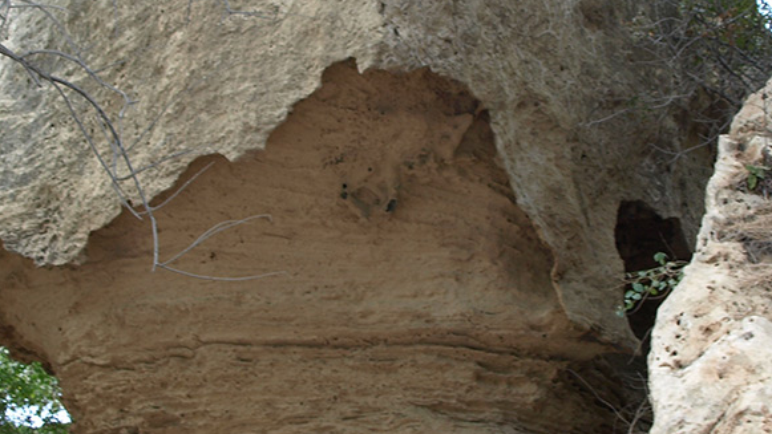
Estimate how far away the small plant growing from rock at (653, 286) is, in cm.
551.2
